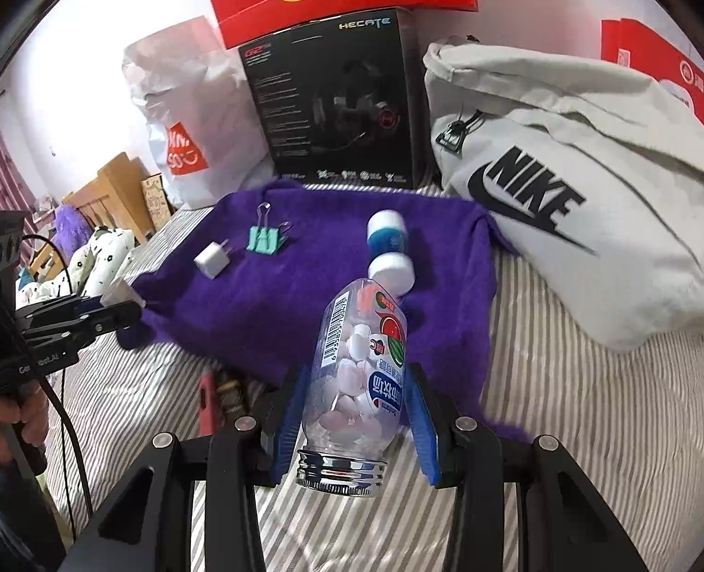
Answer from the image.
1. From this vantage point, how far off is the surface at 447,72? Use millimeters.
About 187 mm.
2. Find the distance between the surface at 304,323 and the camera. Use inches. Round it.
9 in or so.
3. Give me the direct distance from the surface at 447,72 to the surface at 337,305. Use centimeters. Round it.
Just about 23 cm.
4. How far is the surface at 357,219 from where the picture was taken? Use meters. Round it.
I'd say 0.30 m.
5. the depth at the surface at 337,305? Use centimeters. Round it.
The camera is 11 cm from the surface at 337,305.
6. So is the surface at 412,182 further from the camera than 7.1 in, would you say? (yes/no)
Yes.
